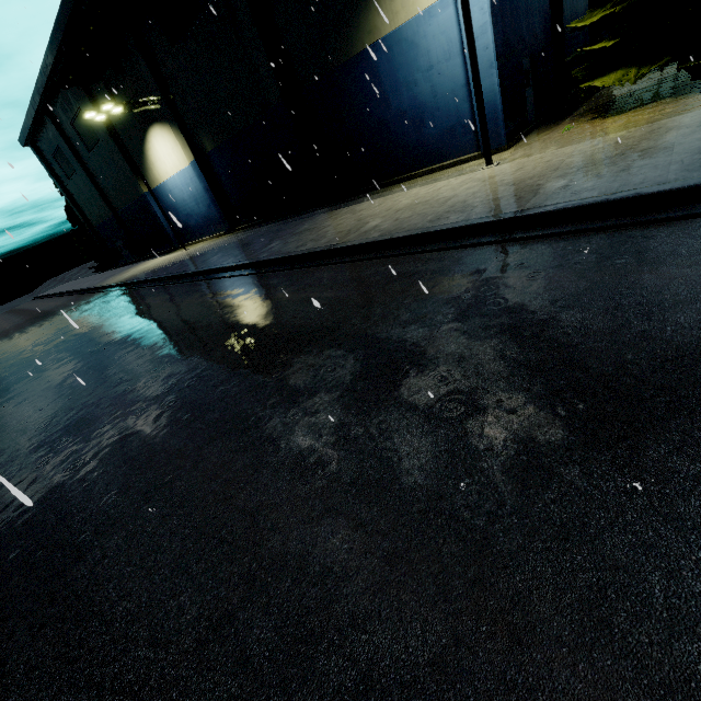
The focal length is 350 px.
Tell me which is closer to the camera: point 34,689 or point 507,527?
point 507,527

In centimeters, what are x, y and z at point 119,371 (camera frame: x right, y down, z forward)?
(-482, 45, 733)

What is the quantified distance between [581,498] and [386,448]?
1.37 m

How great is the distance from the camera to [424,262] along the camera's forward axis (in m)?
6.38

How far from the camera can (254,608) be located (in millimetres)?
2188

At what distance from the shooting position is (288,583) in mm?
2246

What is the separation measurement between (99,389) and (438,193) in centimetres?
959

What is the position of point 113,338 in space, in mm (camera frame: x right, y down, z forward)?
(-6945, -337, 10266)

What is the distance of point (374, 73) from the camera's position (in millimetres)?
14773

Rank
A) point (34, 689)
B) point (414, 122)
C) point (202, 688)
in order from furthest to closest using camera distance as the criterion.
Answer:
1. point (414, 122)
2. point (34, 689)
3. point (202, 688)

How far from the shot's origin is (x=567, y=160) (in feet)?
25.8

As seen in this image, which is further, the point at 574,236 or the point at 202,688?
the point at 574,236

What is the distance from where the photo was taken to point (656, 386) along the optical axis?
2.50 m

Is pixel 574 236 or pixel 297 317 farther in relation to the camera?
pixel 297 317

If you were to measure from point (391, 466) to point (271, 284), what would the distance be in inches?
286

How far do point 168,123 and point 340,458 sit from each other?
2992 centimetres

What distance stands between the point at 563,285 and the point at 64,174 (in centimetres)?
5428

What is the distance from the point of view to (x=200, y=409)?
466 centimetres

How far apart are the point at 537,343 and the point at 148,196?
36.6m

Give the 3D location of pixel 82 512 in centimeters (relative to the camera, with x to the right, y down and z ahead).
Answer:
(-280, 169, 367)

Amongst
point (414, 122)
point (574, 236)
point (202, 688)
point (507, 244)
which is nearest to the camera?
point (202, 688)

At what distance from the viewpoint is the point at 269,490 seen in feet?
9.80

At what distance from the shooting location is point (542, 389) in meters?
2.86
